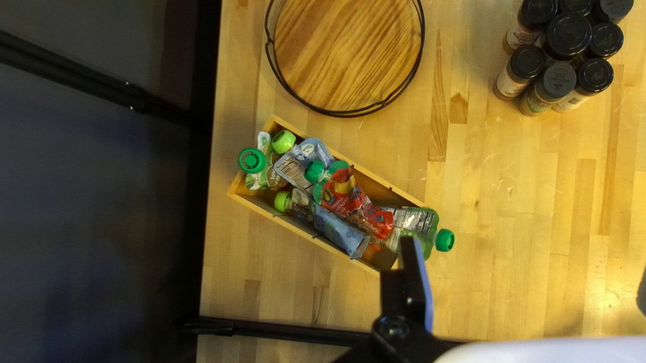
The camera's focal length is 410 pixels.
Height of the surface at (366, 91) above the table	0.024 m
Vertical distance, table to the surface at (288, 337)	0.018 m
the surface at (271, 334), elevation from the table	0.018 m
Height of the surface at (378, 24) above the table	0.025 m
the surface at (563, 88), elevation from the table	0.114 m
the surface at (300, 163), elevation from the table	0.096 m
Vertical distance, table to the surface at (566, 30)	0.126 m
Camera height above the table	0.650 m
